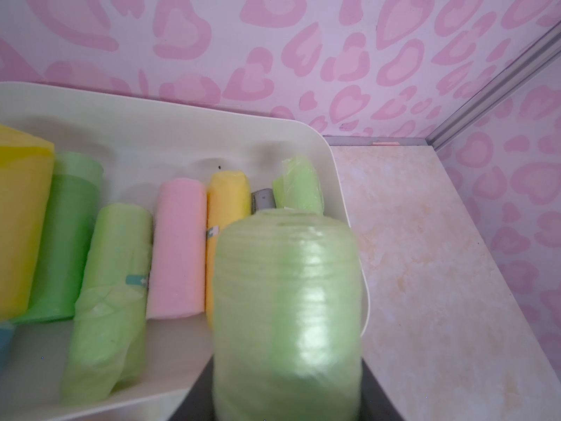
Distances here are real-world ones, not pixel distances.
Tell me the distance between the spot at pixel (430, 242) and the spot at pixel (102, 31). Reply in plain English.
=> 51.2 cm
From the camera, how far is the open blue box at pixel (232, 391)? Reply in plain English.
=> I don't see an open blue box.
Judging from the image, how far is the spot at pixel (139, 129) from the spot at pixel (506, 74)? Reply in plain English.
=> Estimated: 60.0 cm.
